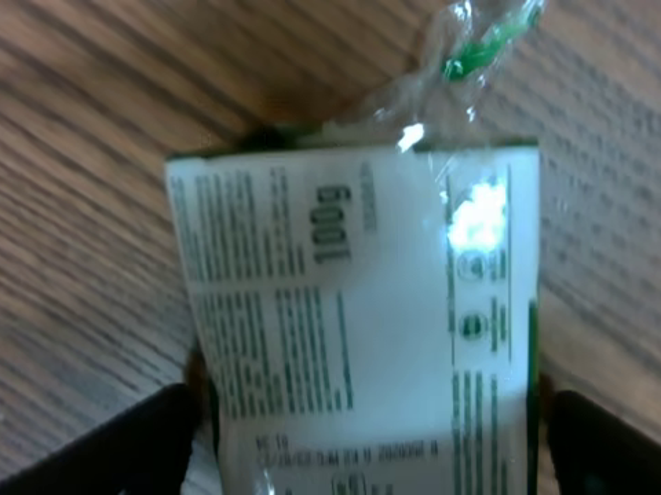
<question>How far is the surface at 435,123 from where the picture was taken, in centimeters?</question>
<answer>8.7</answer>
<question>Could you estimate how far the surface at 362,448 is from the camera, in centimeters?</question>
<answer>7.0</answer>
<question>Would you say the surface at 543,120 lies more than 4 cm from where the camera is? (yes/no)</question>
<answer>yes</answer>
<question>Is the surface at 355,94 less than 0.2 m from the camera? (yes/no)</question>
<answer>yes</answer>
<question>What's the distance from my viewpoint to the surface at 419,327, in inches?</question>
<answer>2.6</answer>
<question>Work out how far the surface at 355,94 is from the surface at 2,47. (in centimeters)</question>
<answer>6.9</answer>
